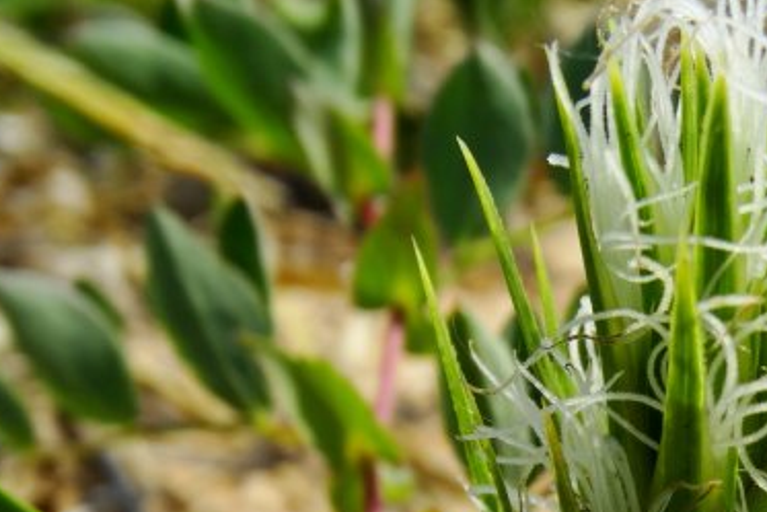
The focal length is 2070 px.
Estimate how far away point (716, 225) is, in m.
0.118
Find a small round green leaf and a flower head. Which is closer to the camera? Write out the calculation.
Small round green leaf: at (208, 313), depth ≈ 17.3 cm
Flower head: at (712, 424), depth ≈ 12.0 cm
Comparison: 12.0 < 17.3
Closer: flower head
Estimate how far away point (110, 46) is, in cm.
18.8
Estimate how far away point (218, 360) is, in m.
0.175
